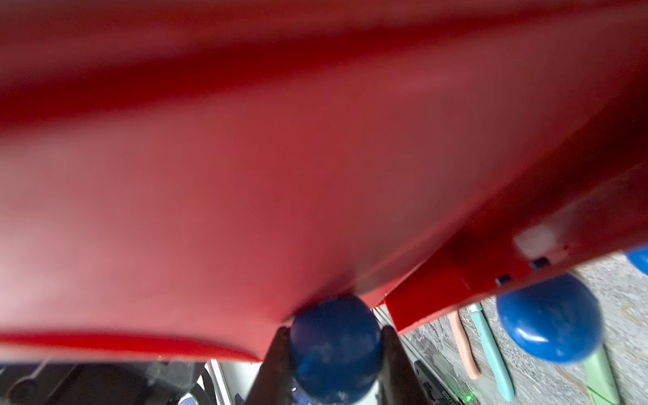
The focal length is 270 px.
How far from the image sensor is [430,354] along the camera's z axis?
1.513 feet

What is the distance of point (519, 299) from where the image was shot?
10.6 cm

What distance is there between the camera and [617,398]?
0.604ft

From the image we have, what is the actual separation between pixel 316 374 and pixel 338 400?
11mm

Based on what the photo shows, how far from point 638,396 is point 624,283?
2.95 inches

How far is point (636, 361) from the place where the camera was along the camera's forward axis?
0.169 m

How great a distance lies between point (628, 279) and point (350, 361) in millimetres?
192

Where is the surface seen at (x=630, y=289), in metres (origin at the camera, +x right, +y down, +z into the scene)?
(0.188, 0.049, 0.160)

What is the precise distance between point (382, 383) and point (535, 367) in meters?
0.266

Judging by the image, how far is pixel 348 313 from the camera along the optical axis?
0.322ft

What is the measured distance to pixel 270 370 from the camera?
0.076m

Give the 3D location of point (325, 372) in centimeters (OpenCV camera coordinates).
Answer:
(0.1, 4.9, 8.7)

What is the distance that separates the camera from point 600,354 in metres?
0.188

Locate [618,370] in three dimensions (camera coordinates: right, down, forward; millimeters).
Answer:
(202, 107, 181)

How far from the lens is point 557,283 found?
0.101 meters

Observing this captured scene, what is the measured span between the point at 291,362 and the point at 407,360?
3.4 centimetres

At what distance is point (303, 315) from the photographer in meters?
0.103
